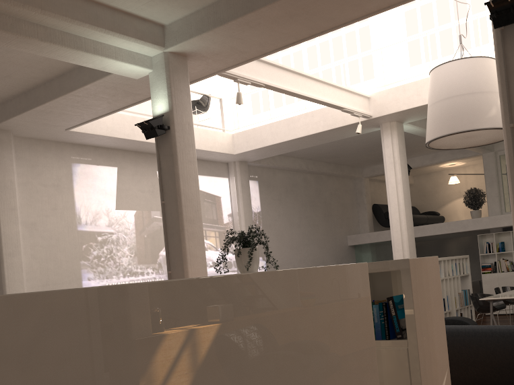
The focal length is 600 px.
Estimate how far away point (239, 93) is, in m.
9.354
